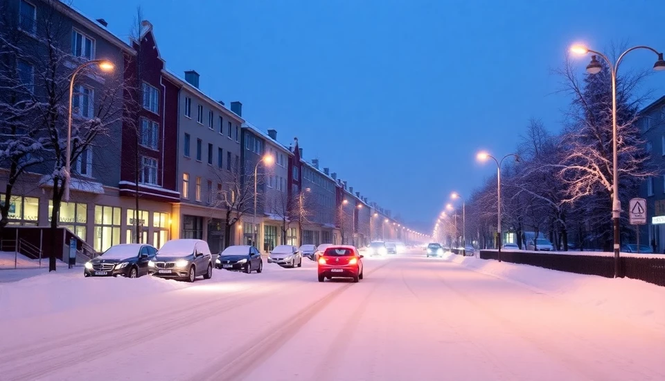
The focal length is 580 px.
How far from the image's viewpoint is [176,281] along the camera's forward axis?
73.6 ft

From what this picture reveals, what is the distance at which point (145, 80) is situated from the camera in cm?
4069

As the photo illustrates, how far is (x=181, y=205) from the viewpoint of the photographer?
45.1 m

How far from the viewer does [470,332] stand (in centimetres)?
1115

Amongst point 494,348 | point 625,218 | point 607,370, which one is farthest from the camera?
point 625,218

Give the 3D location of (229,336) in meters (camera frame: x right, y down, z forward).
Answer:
(-1.81, 2.58, 10.23)

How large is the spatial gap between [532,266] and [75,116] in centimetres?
2365

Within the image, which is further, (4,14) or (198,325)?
(4,14)

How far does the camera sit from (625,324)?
12.9 meters

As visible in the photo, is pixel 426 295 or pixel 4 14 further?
pixel 4 14

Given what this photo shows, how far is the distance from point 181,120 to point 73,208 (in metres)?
14.0

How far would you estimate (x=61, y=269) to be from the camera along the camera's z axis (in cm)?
2791

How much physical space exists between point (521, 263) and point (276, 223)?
39.4m

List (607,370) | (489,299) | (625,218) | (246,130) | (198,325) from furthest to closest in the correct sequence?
(246,130) → (625,218) → (489,299) → (198,325) → (607,370)

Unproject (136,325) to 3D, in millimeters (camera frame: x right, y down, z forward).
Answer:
(-3922, 2693, 11641)

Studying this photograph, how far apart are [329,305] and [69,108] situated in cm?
1321

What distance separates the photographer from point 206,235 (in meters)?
50.3

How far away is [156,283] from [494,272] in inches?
853

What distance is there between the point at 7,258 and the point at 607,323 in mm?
28556

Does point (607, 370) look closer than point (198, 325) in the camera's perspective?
Yes

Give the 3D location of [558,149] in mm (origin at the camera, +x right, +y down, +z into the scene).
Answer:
(17862, -3228, 45875)

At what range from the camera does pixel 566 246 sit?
47.7m

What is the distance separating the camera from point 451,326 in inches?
472
